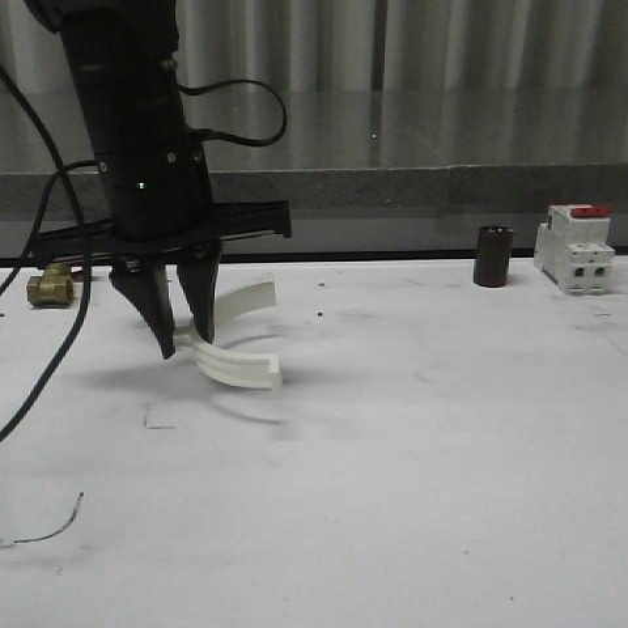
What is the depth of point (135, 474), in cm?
36.3
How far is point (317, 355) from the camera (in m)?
0.487
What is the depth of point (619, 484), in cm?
35.0
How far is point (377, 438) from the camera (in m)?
0.389
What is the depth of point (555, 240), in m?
0.581
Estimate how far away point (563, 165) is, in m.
0.624
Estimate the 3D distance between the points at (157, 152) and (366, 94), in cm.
92.9
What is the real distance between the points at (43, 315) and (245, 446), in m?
0.262
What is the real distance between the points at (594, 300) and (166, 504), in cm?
41.9
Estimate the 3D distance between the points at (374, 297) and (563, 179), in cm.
22.5
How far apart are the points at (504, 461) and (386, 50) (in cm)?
100.8
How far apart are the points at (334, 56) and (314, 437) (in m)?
1.018
